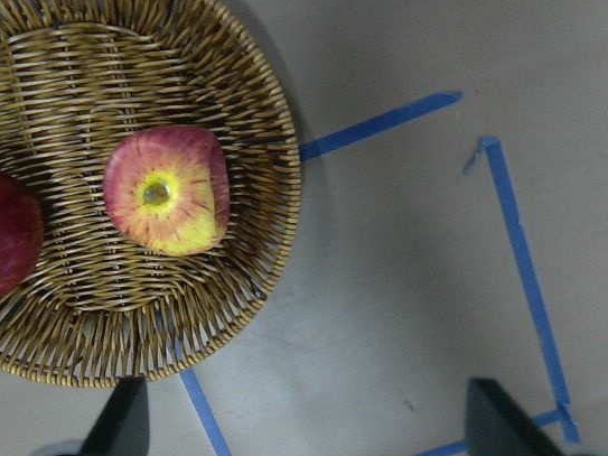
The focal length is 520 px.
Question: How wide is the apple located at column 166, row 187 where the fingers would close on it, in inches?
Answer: 2.6 inches

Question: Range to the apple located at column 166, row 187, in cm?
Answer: 26.3 centimetres

